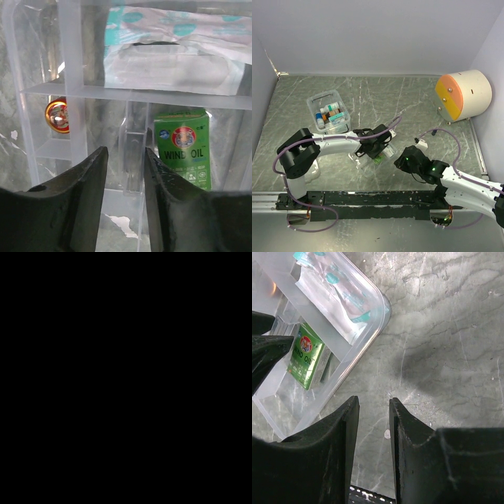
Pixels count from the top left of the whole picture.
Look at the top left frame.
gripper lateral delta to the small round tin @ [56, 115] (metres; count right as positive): -0.058
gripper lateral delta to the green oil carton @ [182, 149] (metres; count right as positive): 0.031
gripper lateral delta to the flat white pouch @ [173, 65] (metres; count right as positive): 0.024
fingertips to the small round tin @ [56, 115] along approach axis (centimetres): 2.2
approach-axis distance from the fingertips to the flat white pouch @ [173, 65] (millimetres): 33
